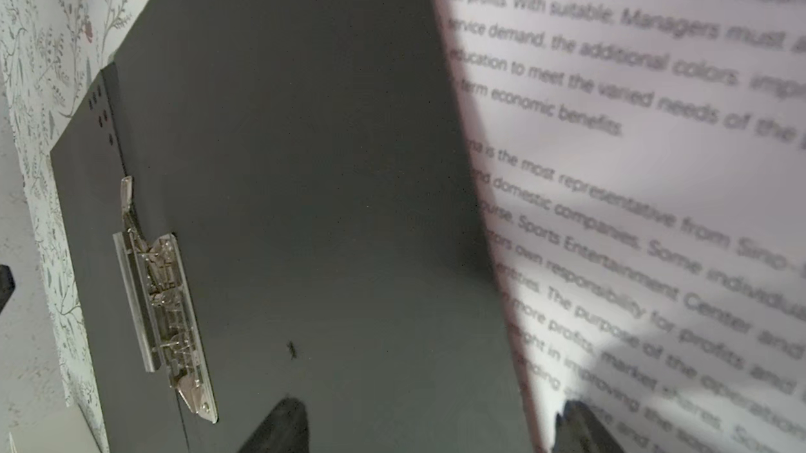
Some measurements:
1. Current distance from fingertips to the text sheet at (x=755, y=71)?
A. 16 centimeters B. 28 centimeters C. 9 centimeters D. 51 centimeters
C
